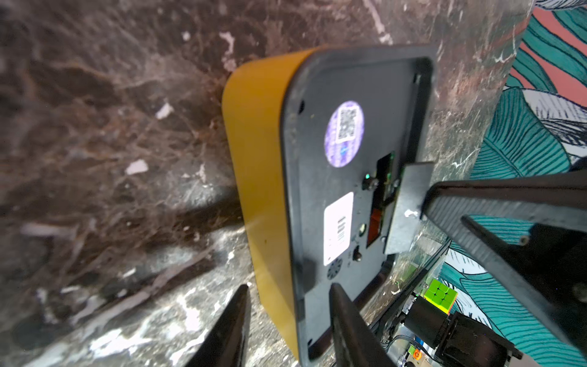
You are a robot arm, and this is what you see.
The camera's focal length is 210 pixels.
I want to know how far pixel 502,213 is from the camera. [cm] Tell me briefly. Close to 9.4 cm.
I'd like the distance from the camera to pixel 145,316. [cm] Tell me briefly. 8.9 cm.
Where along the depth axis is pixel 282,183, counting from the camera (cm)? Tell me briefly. About 6.2 cm from the camera.
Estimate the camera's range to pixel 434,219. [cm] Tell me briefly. It's roughly 11.0 cm from the lens.
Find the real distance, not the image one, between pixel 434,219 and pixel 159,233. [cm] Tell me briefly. It's about 13.3 cm.
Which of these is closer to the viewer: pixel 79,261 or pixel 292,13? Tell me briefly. Pixel 79,261 is the nearer one.
